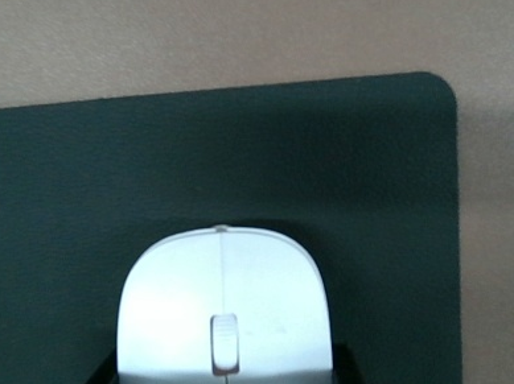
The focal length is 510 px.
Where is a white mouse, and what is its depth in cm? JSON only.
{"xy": [226, 367], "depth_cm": 14.2}
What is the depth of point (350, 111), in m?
0.159
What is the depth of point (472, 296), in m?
0.170
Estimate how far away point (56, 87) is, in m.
0.159
